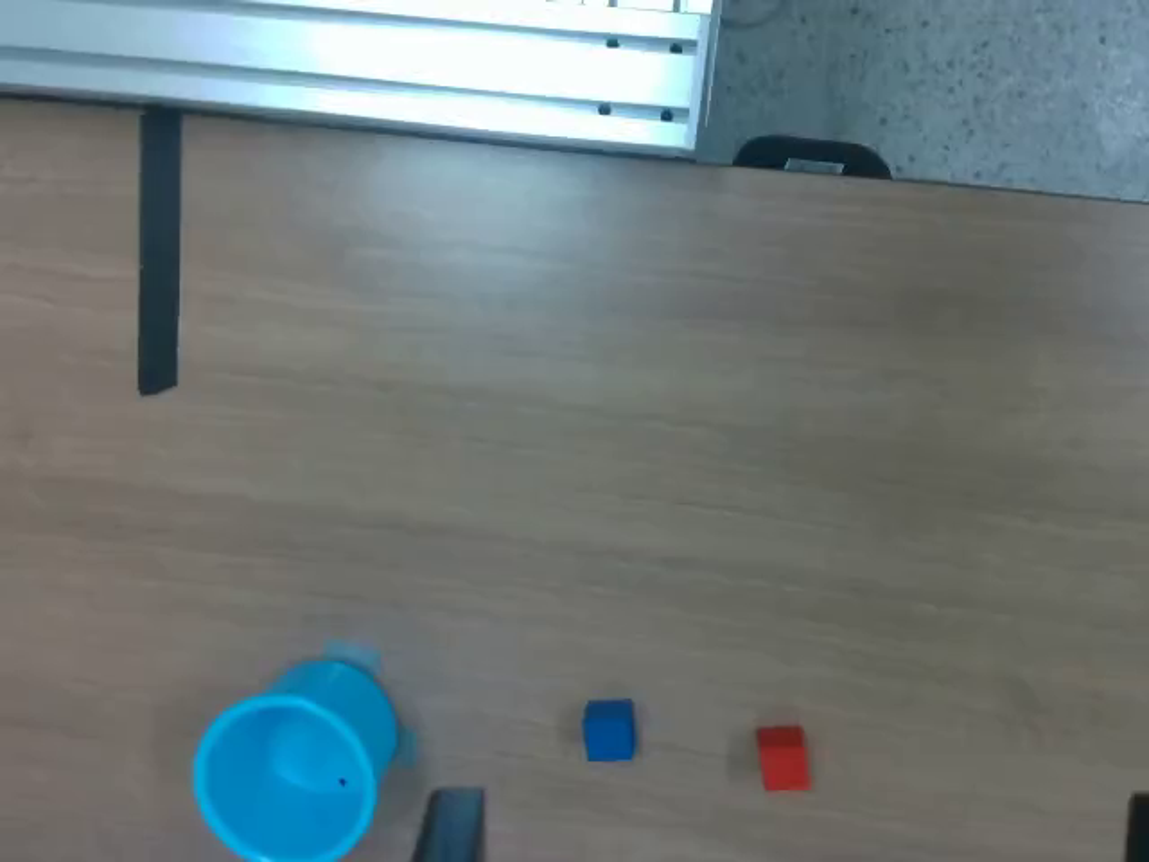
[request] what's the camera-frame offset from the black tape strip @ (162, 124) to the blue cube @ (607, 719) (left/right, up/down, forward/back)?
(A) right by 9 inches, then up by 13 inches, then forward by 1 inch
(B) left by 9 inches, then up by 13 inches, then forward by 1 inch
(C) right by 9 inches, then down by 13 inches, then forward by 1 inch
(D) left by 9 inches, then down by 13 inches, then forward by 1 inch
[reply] C
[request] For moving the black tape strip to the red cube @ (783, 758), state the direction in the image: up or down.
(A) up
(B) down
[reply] B
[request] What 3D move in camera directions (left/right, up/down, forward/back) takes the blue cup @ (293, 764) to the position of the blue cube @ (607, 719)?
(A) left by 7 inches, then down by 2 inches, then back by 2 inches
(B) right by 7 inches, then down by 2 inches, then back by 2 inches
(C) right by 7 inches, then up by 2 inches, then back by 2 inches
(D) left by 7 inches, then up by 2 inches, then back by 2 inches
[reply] C
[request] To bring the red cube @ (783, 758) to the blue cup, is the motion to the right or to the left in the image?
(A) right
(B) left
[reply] B
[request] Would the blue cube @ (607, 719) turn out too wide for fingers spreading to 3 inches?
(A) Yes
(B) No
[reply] B
